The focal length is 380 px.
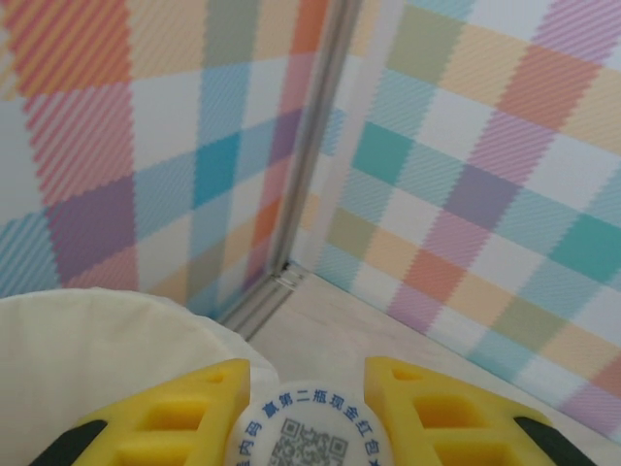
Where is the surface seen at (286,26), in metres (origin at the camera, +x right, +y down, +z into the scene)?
(-0.023, -0.259, 0.472)

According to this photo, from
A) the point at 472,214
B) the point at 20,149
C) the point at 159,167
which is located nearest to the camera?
the point at 20,149

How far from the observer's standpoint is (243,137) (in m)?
0.507

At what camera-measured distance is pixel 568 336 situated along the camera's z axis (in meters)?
0.627

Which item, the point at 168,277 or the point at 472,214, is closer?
the point at 168,277

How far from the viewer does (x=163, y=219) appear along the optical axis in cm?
43.8

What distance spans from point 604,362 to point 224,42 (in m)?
0.738

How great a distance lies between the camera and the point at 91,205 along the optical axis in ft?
1.102

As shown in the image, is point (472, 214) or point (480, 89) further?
point (472, 214)

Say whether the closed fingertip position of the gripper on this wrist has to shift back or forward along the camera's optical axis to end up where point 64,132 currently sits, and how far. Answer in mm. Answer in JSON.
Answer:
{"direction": "forward", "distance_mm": 189}

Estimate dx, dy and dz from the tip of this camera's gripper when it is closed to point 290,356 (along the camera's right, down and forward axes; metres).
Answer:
(-0.025, 0.170, 0.546)

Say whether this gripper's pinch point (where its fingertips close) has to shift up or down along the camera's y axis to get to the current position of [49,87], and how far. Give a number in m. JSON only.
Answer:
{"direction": "up", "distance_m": 0.135}

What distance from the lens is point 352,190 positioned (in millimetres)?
703

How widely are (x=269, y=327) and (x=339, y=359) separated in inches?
5.27

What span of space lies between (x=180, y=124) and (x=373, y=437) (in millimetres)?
382

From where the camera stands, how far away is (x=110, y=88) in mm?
298

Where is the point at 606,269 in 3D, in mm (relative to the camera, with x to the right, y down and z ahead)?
(447, 52, 558)

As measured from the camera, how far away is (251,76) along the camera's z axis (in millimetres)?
458

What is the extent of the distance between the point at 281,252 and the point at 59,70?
0.599 m

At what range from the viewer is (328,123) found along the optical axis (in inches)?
26.29

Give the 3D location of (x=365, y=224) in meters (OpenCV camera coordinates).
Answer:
(0.114, -0.018, 0.722)

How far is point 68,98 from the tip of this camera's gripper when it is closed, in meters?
0.282

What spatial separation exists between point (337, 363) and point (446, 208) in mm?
321

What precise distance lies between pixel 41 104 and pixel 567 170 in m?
0.610

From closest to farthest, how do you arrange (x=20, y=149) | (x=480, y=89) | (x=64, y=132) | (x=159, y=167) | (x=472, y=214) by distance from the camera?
(x=20, y=149), (x=64, y=132), (x=159, y=167), (x=480, y=89), (x=472, y=214)

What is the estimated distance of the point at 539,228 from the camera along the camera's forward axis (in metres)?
0.578

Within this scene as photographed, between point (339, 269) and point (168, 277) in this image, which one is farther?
point (339, 269)
